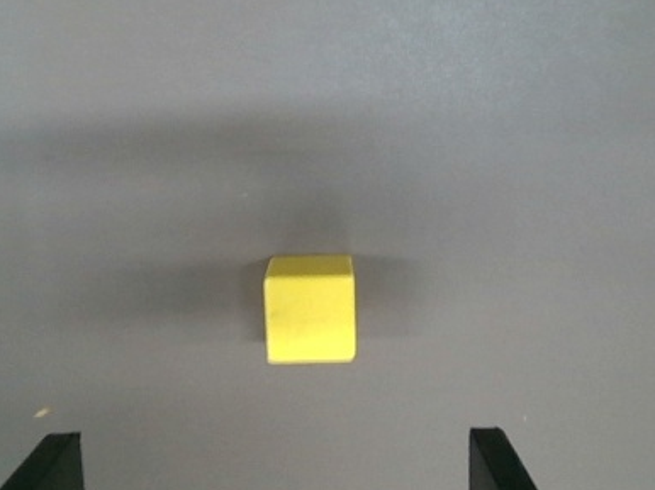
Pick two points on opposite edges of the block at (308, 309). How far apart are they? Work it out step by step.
Physical size ≈ 5.0 cm
Edges: (263, 309), (355, 309)
Size in the image = 355 − 263 = 92 px
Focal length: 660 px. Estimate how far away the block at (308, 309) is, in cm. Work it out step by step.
Depth = focal length × physical size / size in the image = 660 × 5.0 / 92 = 35.9 cm
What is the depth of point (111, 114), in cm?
38.7
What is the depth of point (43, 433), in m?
0.422
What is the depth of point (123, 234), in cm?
39.9
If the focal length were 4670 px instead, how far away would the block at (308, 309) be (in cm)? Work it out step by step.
Depth = focal length × physical size / size in the image = 4670 × 5.0 / 92 = 253.8 cm
